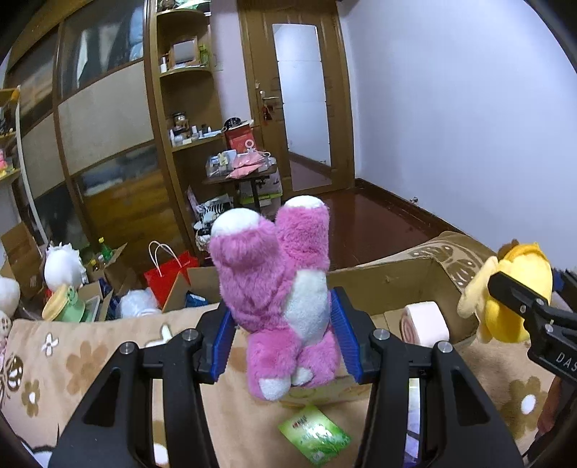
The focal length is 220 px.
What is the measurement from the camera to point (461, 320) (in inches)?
7.82

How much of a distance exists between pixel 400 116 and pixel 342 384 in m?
1.719

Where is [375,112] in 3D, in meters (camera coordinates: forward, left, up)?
(1.558, -0.756, 1.036)

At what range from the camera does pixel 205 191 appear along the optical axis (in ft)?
4.538

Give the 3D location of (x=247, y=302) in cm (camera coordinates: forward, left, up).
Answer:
(8.9, 1.6, -2.8)

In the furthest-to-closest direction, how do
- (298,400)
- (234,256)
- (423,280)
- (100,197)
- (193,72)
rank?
(100,197), (193,72), (423,280), (298,400), (234,256)

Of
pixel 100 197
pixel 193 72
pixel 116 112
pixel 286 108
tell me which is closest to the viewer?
pixel 116 112

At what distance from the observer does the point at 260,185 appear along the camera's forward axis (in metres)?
1.210

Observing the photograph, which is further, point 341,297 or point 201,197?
point 201,197

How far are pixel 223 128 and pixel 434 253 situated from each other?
1.267m

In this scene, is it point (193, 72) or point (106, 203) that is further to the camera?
point (106, 203)

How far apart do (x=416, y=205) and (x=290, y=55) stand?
162.6cm

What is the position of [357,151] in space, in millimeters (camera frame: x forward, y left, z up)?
(2007, -703, 825)

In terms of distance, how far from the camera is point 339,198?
2011 millimetres

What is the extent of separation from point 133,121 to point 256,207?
88.6cm

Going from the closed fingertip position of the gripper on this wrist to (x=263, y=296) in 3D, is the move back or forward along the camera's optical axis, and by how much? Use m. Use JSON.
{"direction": "back", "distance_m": 0.042}

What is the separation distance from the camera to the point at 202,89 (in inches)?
43.06

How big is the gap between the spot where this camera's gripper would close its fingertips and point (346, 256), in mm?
1193

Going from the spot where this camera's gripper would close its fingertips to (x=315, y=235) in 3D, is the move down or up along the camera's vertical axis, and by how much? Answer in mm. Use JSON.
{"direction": "up", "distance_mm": 34}

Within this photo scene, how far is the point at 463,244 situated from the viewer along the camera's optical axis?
0.459 meters

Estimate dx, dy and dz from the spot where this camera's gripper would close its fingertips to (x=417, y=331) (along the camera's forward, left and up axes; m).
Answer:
(0.103, -0.172, -0.091)

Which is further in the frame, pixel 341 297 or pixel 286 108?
pixel 286 108

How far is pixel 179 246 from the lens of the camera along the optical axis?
129.5 cm

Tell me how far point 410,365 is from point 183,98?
151.8cm

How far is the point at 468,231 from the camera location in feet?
3.367

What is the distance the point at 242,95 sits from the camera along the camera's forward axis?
4.847ft

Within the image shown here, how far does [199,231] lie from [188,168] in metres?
0.440
